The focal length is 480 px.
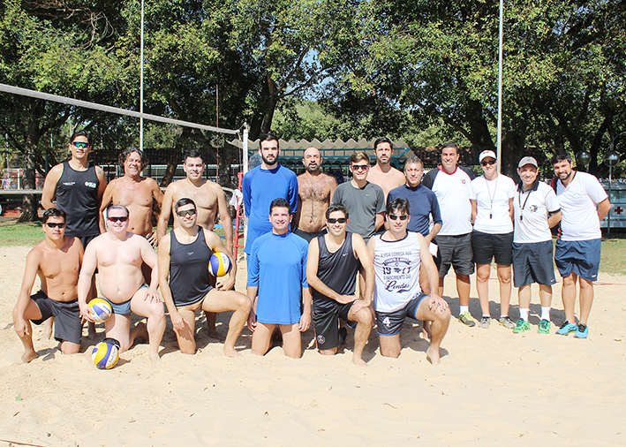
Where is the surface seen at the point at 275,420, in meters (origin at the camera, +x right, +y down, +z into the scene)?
(-0.23, 1.19, 2.87)

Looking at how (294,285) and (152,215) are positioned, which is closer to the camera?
(294,285)

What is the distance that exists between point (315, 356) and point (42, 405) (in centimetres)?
199

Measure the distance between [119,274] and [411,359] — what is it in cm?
251

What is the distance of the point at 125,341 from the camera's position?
4.05 meters

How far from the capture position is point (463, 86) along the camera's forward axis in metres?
11.8

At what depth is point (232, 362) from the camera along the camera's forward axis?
382 cm

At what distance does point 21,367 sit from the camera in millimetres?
3674

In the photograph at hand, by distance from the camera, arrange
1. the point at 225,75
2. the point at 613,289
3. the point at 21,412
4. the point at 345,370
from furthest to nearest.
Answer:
the point at 225,75, the point at 613,289, the point at 345,370, the point at 21,412

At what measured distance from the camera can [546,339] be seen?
4391mm

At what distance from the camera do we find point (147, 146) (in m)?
32.3

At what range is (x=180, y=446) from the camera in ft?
8.42

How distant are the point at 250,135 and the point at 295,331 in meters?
12.2

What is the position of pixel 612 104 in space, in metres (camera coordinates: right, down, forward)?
(7.08, -2.81, 11.25)

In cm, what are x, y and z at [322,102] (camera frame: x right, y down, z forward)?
(32, -404, 1585)

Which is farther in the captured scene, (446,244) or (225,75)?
(225,75)

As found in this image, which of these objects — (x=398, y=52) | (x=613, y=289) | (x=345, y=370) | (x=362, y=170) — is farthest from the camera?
(x=398, y=52)

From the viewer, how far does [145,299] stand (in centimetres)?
390

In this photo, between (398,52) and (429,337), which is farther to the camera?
(398,52)

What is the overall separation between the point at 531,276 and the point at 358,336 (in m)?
2.05

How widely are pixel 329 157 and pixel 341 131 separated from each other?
7639 mm

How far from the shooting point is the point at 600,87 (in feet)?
37.3

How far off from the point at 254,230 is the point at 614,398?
3.11 metres
